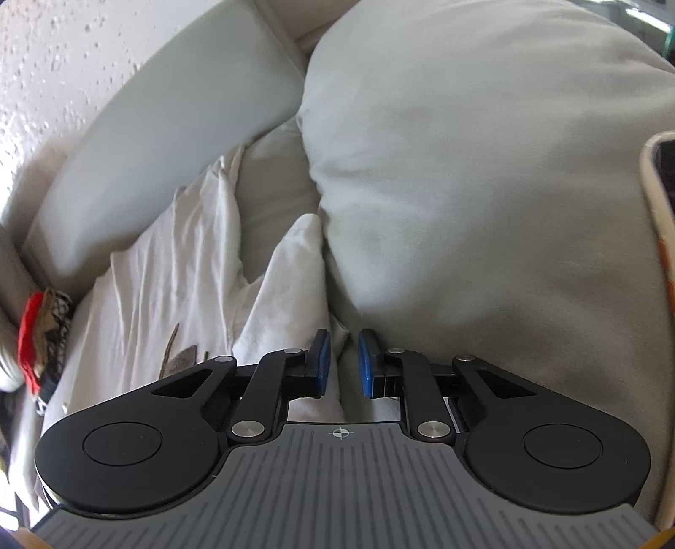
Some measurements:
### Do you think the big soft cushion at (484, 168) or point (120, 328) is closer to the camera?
the big soft cushion at (484, 168)

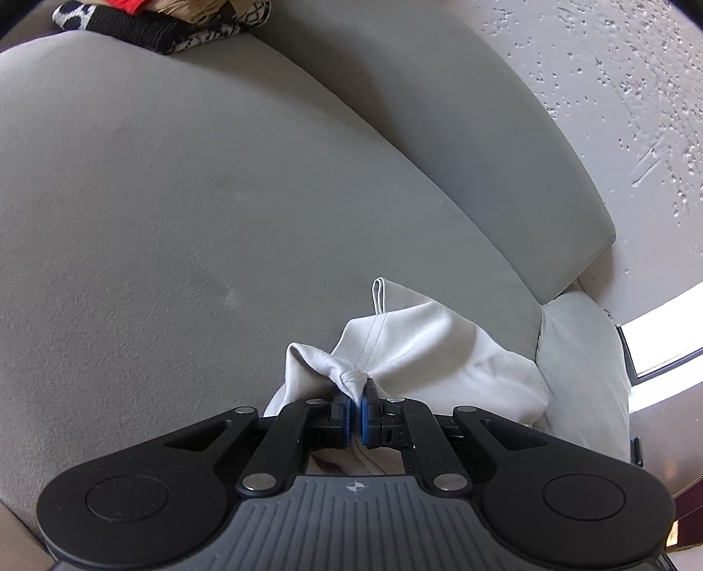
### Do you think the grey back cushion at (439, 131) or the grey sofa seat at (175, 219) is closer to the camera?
the grey sofa seat

